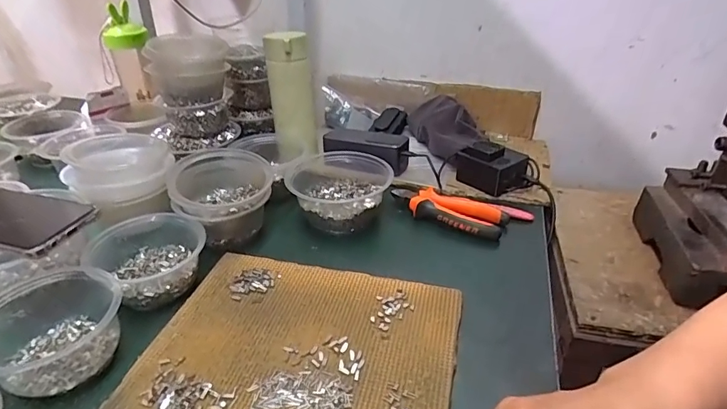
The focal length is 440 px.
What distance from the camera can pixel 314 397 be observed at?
0.349 m

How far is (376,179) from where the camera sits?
0.669m

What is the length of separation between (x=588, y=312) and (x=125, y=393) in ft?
1.453

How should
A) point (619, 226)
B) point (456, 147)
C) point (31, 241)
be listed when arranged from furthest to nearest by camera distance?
1. point (456, 147)
2. point (619, 226)
3. point (31, 241)

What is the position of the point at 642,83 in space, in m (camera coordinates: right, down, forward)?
(0.431, -0.186, 0.682)

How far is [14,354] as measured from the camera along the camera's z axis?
15.12 inches

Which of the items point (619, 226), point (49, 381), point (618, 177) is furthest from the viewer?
point (618, 177)

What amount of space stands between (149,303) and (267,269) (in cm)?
11.9

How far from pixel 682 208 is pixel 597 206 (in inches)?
4.62

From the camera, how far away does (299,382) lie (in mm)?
363

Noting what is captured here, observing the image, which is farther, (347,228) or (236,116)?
(236,116)

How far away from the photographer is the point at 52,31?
38.49 inches

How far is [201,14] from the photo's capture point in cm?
87.4

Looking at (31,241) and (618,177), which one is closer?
(31,241)

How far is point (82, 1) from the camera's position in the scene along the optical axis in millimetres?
931

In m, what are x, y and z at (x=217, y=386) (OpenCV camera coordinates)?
(-0.119, 0.148, 0.361)

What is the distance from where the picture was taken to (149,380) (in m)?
0.363

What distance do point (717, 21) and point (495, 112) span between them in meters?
0.328

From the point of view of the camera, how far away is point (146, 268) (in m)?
0.479

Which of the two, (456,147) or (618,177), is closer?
(456,147)

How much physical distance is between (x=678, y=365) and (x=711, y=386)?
1.8 cm

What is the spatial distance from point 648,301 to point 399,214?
0.298 meters

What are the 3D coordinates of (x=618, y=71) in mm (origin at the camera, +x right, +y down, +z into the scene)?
(392, -205, 678)
